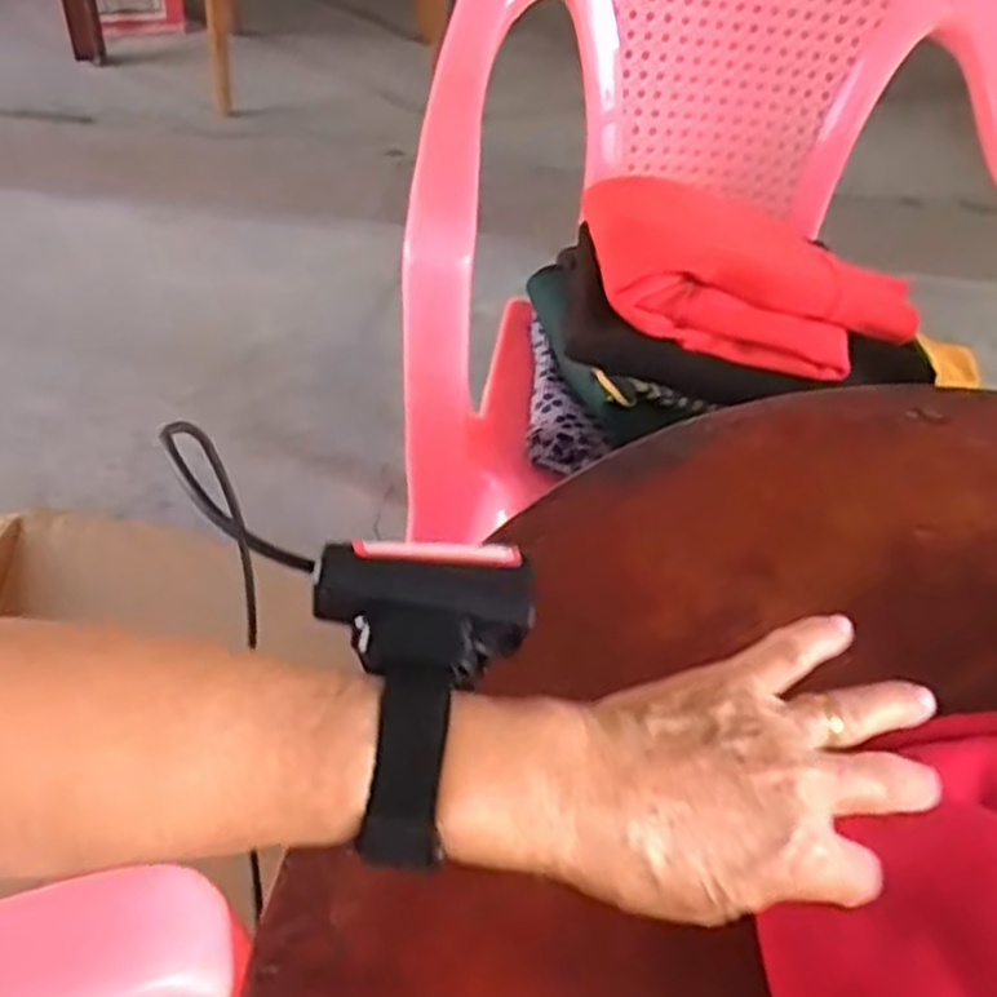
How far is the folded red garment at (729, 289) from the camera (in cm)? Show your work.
Opposite edges: (581, 215), (918, 328)
Real size ~ 27.4 cm
Size in the image = sqrt((918 - 581)**2 + (328 - 215)**2) = 355 px
Focal length ~ 960 px
Depth = focal length * real size / size in the image = 960 * 27.4 / 355 = 74.1 cm
